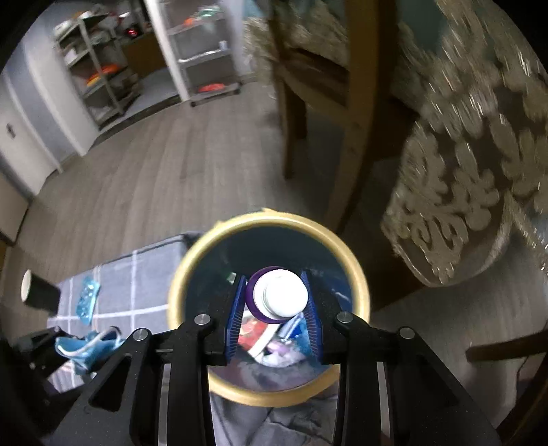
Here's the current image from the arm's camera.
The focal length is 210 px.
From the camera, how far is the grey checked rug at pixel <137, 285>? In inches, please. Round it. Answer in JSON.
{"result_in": 12}
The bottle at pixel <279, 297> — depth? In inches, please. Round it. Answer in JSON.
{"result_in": 4}
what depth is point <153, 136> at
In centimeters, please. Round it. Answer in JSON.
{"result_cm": 102}
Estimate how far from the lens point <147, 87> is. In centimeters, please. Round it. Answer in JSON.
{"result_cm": 185}
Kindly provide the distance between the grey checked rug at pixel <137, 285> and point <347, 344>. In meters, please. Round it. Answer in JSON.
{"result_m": 0.36}
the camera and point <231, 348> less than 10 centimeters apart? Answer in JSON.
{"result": true}
